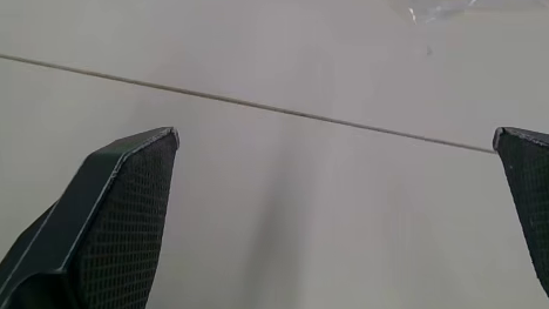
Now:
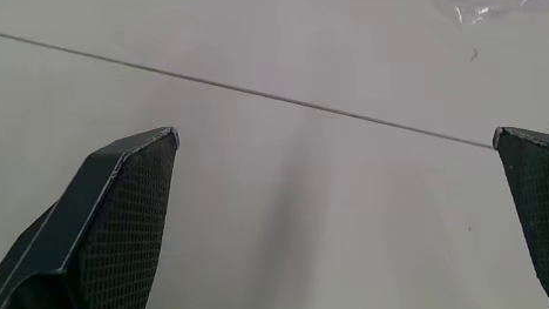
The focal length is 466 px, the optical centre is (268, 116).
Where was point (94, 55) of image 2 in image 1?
[53, 64]
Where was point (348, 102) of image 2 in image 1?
[306, 103]
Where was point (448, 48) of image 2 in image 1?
[404, 48]
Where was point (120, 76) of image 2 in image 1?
[79, 84]
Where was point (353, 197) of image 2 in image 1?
[310, 194]
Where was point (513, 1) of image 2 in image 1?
[466, 2]
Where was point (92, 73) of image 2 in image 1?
[51, 82]
